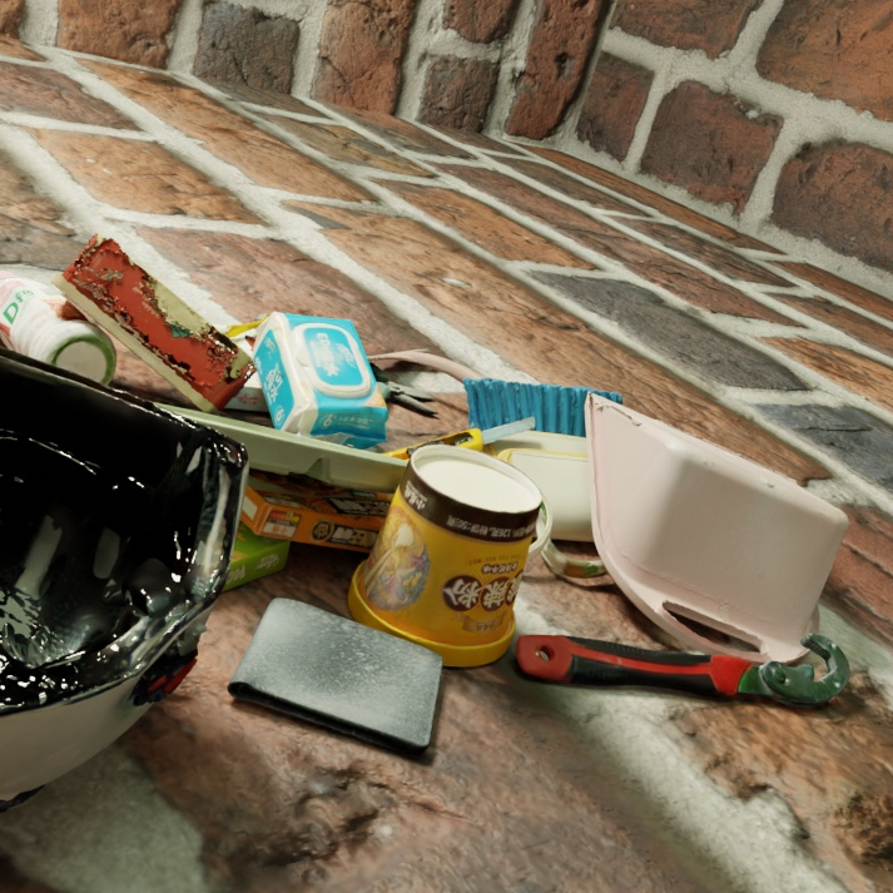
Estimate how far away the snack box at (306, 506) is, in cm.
84.1
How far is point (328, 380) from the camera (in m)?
0.99
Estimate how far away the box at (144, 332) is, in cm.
96.6
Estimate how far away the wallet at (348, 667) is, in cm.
69.8
